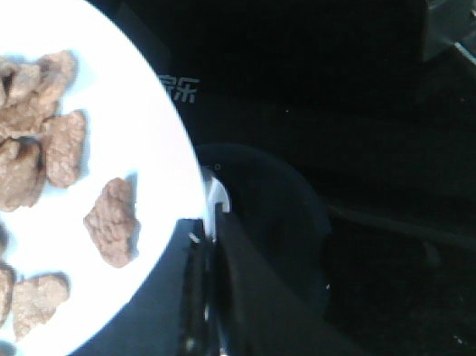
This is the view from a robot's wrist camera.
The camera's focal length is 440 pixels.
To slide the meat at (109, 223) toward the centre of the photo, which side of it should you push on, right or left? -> left
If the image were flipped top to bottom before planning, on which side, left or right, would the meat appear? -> left
